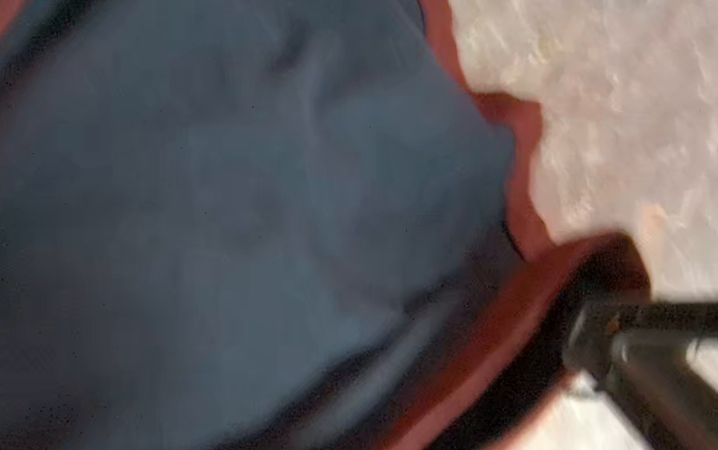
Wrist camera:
The estimated depth of point (681, 414) from the camera is 165 mm.
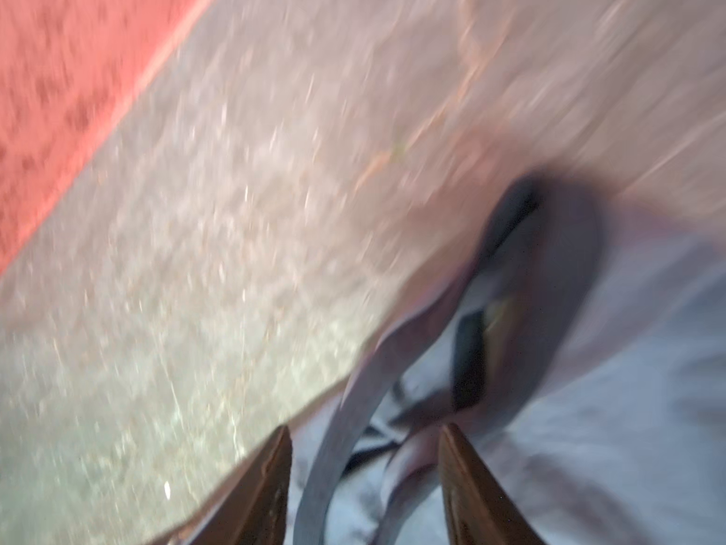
The estimated depth of point (66, 432) from the camera is 293 mm.
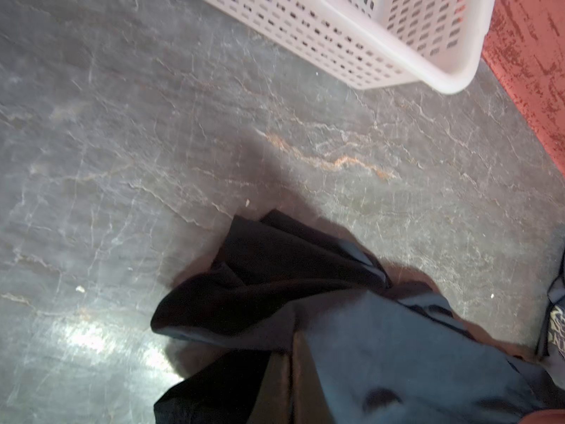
The estimated depth of point (473, 109) from the camera is 352 mm.
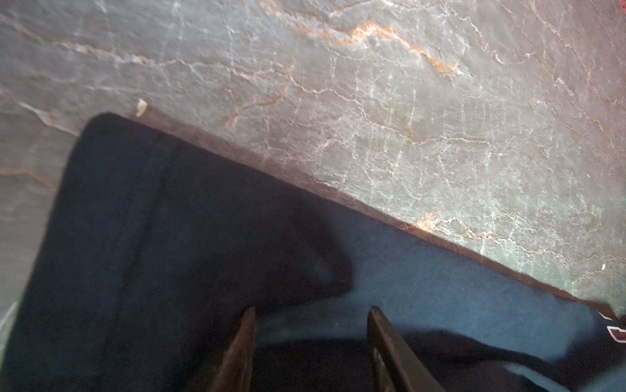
The estimated depth of point (182, 239) from the camera is 89 mm.
